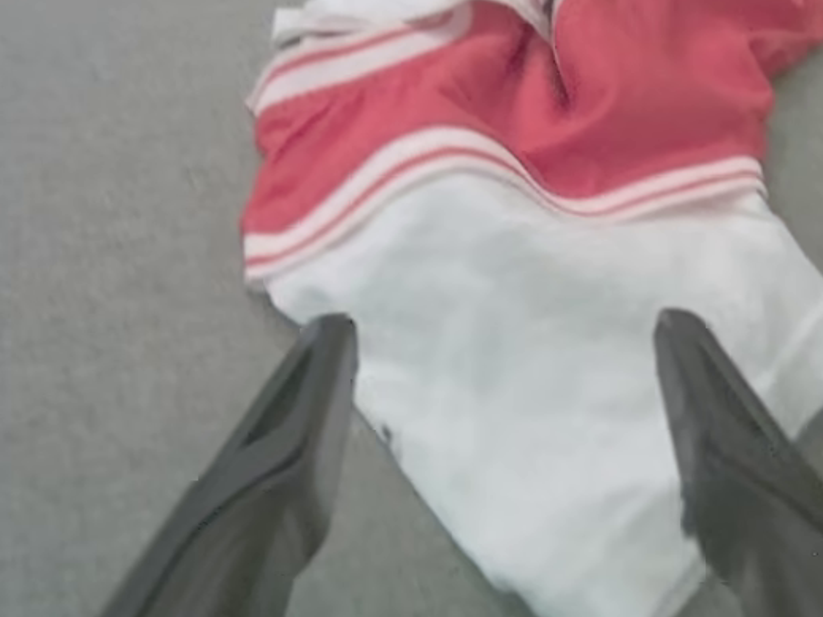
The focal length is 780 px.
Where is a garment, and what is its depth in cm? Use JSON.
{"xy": [512, 94], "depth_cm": 24.1}
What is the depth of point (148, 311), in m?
0.186
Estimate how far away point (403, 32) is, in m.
0.251
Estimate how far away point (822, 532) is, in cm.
7.1
